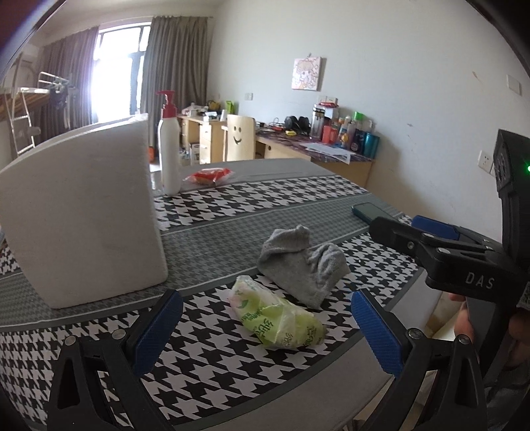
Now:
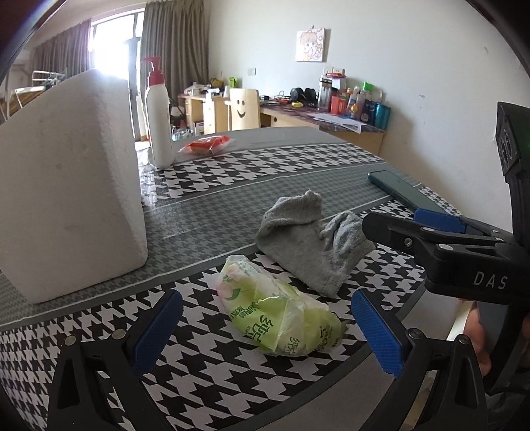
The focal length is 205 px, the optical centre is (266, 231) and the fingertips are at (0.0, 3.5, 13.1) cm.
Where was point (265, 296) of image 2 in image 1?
[267, 305]
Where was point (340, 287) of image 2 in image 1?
[322, 301]
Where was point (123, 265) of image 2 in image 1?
[147, 280]
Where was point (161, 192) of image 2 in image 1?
[172, 218]
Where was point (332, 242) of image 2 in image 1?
[317, 266]
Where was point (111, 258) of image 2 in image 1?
[139, 273]
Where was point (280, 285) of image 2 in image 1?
[277, 297]
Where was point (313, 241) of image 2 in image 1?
[302, 266]
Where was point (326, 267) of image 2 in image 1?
[312, 285]
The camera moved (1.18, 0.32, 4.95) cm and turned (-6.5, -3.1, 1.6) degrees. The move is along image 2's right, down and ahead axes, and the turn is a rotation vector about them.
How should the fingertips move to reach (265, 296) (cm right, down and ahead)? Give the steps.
In image 1: (267, 305)
Lens distortion: too large to triangulate
Depth by eye ~ 12.1 cm
Right of the camera ~ -0.1 cm
Down from the camera ~ 4.0 cm
From the fingertips = (right, down, depth) - fingertips = (-0.1, 4.0, 12.1) - (0.0, 3.5, 13.1) = (-0.1, 0.5, -1.0) cm
Between the fingers? yes
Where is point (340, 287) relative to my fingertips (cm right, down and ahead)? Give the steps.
In image 1: (322, 301)
Lens distortion: too large to triangulate
Depth by eye ~ 14.6 cm
Right of the camera ~ 5.6 cm
Down from the camera ~ 4.3 cm
From the fingertips = (right, down, depth) - fingertips = (5.6, 4.3, 14.6) - (0.0, 3.5, 13.1) = (5.6, 0.8, 1.5) cm
Between the fingers? no
